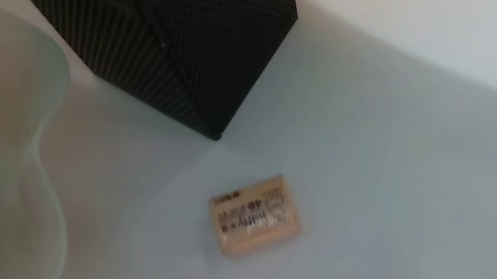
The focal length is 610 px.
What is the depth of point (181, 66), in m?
0.208
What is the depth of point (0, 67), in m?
0.248
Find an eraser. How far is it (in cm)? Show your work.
Pixel: (253, 217)
Edge pixels: (215, 229), (293, 203)
Size in pixels = sqrt((293 - 215)^2 + (229 - 203)^2) = 82 px
True size ≈ 3.2 cm
Depth = focal length * true size / size in pixels = 610 * 3.2 / 82 = 23.8 cm
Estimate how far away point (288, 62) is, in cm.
28.0
